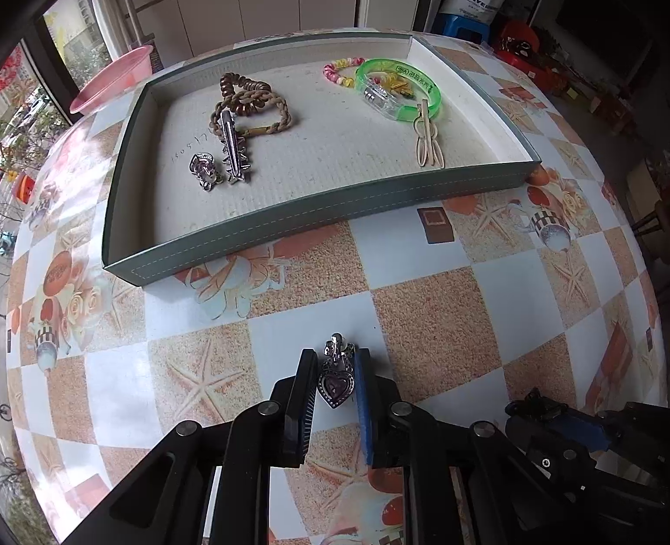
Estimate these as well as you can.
Camera distance of the spot at (x=274, y=113)? Reply in plain English.

Estimated at 18.3 cm.

Let me know the depth of the beige hairpin at (x=427, y=139). Reply in plain English.

I'd estimate 17.1 cm.

Is it the purple stone at (x=334, y=380) or the silver hair clip at (x=233, y=152) that's farther from the camera? Reply in plain English.

The silver hair clip is farther.

Which of the spot at (x=405, y=159) or the shallow green tray at (x=290, y=226) is the shorter distance from the camera? Reply in plain English.

The shallow green tray at (x=290, y=226) is closer to the camera.

the small silver heart charm at (x=203, y=169) further from lens than the spot at (x=286, y=95)

no

